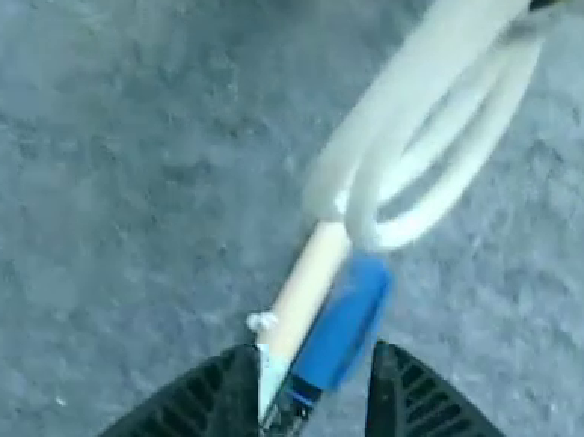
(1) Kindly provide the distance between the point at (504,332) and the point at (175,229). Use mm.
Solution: It's about 103 millimeters.
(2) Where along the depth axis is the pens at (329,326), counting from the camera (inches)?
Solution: Around 7.5 inches.
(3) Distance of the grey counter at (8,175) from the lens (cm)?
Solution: Around 22.2 centimeters.
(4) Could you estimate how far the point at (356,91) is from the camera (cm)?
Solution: The depth is 21.6 centimeters.
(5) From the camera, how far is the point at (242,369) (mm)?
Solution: I'd estimate 119 millimeters.
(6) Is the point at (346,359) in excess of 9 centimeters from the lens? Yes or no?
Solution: yes
